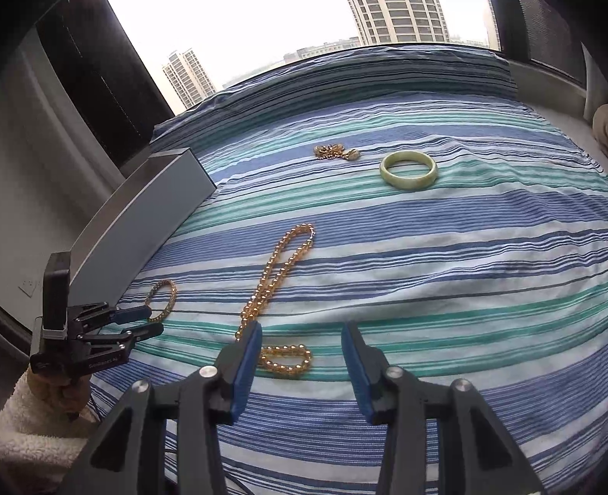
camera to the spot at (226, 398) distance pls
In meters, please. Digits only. 0.067
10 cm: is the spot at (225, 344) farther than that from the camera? Yep
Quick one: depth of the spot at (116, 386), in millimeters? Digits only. 209
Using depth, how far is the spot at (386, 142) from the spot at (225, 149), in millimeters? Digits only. 426
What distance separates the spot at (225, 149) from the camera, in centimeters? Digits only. 57.6
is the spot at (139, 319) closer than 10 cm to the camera Nope
